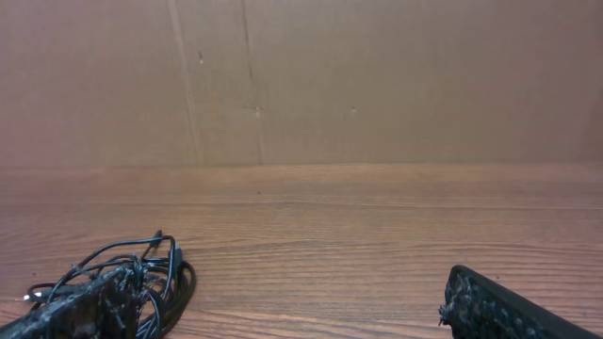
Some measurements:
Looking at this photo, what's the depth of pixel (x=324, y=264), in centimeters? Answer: About 37.0 centimeters.
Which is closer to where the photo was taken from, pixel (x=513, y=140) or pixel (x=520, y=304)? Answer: Pixel (x=520, y=304).
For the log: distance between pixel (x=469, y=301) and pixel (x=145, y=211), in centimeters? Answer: About 53.5 centimeters.
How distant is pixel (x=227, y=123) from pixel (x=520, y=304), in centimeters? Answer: About 61.6 centimeters.
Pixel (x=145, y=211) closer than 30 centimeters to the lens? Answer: No.
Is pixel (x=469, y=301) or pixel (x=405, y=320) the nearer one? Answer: Pixel (x=469, y=301).
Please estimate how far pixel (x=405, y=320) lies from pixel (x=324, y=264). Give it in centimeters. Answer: About 11.1 centimeters.
